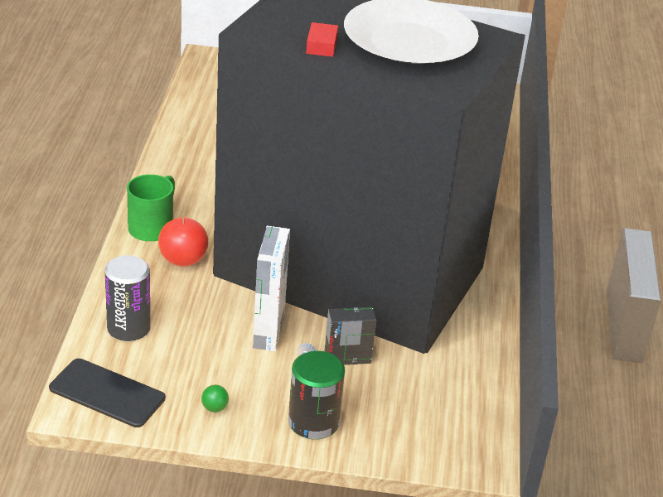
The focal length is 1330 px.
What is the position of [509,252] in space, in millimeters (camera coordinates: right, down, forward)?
(303, 6, 2276)

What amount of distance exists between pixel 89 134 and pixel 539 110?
1.973 meters

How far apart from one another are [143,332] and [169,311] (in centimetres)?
7.8

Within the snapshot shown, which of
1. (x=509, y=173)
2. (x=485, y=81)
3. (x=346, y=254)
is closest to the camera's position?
(x=485, y=81)

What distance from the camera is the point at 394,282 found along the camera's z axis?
2003mm

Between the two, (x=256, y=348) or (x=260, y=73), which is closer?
(x=260, y=73)

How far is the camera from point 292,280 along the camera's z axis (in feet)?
6.874

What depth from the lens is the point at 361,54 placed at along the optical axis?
1.887 meters

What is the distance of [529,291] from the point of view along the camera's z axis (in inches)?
81.02

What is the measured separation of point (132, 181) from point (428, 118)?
616mm

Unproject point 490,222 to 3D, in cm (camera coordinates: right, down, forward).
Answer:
(25.8, -4.2, 217.0)

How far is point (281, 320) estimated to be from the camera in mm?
2060

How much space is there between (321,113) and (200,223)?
0.462 m

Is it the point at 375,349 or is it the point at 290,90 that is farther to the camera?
the point at 375,349

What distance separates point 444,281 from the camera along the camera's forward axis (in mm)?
2005

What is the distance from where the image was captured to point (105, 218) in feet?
11.915

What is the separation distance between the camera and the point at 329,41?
1.869 m
